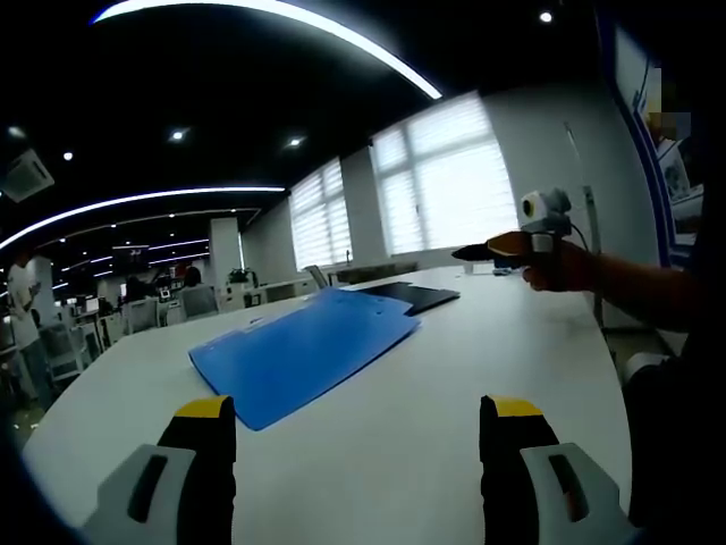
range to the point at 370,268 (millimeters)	2990
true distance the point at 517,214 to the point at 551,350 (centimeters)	225.5
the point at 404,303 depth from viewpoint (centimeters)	47.9
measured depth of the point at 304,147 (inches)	130.6
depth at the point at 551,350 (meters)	0.206
